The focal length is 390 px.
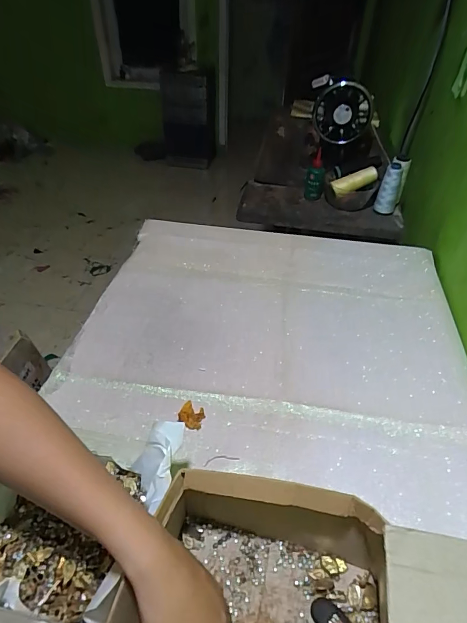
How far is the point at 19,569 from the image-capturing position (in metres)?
0.34

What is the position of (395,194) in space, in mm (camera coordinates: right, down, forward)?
(363, -261, 866)

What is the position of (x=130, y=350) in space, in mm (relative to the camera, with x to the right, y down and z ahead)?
(-159, 61, 599)

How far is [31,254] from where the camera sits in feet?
6.57

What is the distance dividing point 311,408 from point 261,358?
0.11 m

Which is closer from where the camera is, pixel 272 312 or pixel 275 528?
pixel 275 528

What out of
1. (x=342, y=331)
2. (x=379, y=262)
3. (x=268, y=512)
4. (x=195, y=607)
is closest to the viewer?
(x=195, y=607)

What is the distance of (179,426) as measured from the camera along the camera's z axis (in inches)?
15.93

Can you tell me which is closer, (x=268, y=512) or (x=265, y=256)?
(x=268, y=512)

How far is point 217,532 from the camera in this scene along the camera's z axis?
0.41m

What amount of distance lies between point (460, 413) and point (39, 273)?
1.88 meters

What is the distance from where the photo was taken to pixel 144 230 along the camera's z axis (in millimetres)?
844

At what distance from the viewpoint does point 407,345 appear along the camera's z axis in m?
0.61

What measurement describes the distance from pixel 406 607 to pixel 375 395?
28.9cm

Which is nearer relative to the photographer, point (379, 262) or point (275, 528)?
point (275, 528)

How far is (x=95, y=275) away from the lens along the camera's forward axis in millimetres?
1845

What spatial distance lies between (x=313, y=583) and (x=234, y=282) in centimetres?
48.5

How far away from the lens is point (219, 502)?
362mm

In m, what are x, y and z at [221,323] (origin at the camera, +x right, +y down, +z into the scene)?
(-0.020, 0.020, 0.649)

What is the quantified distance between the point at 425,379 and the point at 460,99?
22.21 inches

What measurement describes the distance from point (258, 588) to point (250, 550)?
0.109ft

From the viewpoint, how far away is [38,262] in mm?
1950

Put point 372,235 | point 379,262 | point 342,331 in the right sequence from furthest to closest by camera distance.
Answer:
point 372,235, point 379,262, point 342,331
